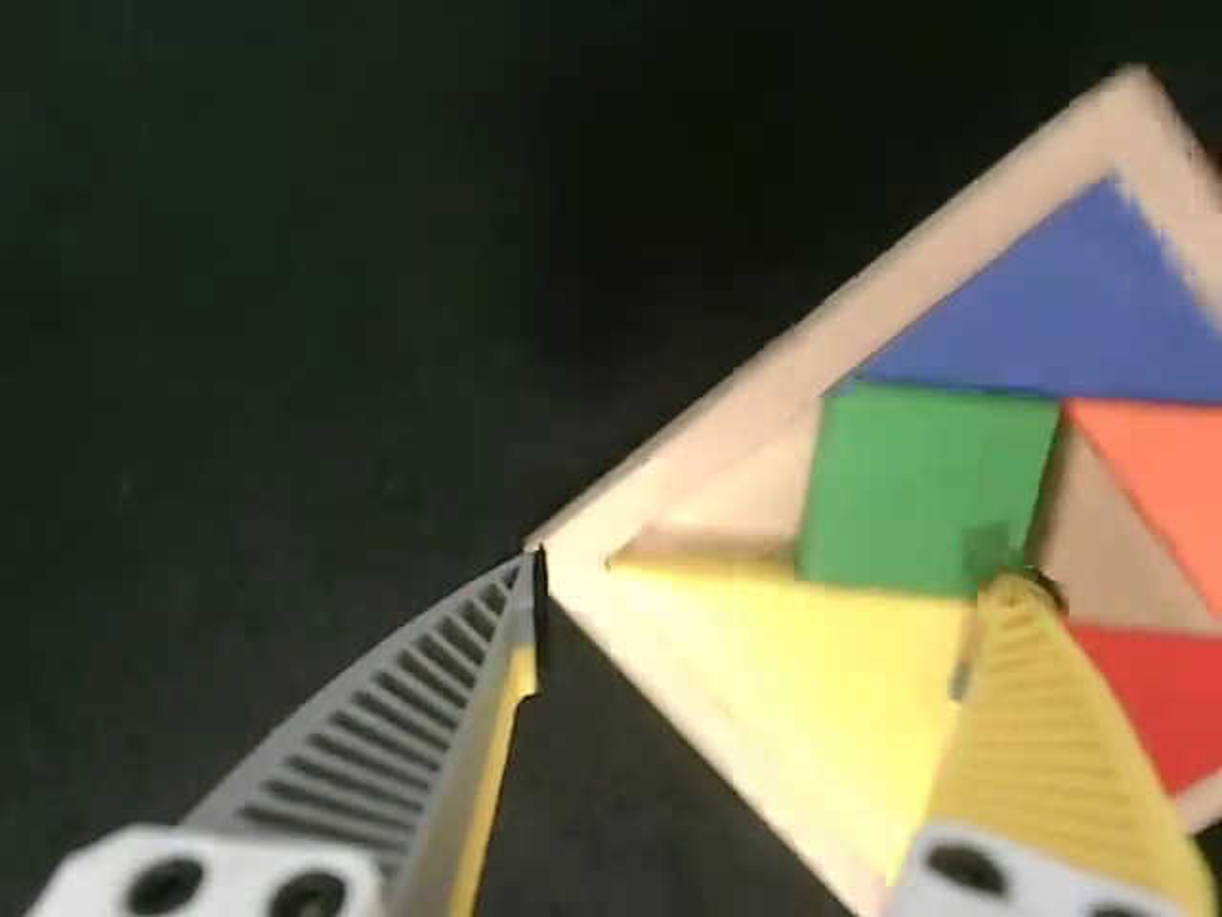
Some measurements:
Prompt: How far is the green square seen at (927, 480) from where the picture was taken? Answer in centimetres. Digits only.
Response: 13.8

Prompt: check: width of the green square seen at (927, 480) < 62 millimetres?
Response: Yes

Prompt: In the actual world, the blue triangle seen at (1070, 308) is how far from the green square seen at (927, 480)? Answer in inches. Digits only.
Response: 1.3

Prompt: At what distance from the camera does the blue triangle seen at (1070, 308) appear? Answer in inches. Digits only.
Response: 5.1

